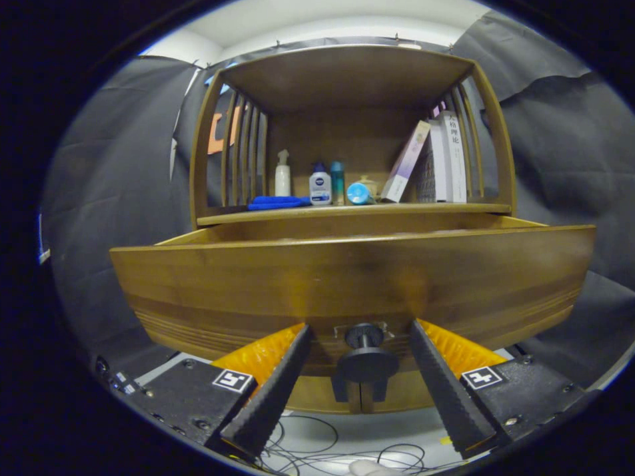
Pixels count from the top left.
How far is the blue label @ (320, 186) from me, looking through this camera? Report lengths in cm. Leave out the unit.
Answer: 59.1
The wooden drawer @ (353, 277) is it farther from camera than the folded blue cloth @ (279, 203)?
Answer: no
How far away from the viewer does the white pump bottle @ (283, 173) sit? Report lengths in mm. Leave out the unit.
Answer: 598
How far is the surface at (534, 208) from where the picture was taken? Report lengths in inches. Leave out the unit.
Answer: 20.0
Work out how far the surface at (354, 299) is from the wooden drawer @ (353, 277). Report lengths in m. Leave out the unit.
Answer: 0.018
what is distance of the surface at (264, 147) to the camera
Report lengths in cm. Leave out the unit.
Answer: 60.1
